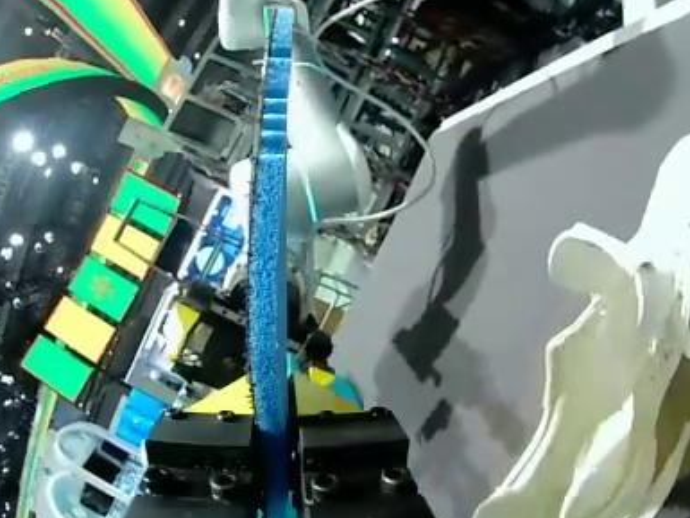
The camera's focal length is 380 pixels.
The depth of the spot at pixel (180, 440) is 0.07 meters.
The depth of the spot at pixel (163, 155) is 5.59 meters.
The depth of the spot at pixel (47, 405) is 5.12 meters.
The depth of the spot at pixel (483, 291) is 0.48 meters.
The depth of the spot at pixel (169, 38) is 4.93 meters.
